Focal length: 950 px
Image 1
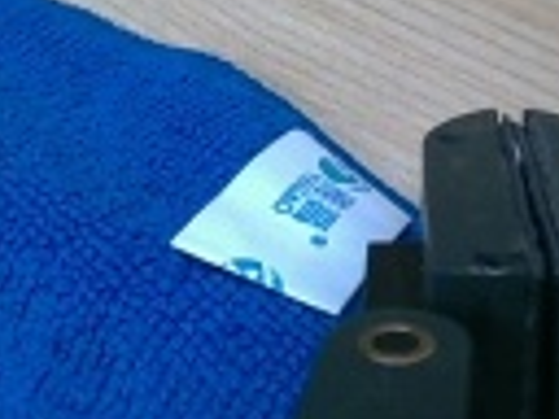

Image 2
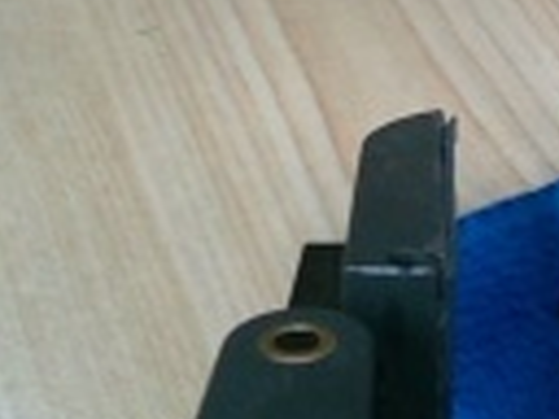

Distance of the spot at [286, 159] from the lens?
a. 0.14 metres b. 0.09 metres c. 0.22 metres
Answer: a. 0.14 metres
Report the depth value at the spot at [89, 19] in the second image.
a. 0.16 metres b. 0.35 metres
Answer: a. 0.16 metres
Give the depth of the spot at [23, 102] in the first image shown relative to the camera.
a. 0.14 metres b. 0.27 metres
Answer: a. 0.14 metres
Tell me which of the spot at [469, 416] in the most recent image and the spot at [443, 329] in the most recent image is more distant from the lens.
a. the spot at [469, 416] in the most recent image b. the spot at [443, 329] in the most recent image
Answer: a. the spot at [469, 416] in the most recent image
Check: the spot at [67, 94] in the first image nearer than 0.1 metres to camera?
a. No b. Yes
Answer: a. No
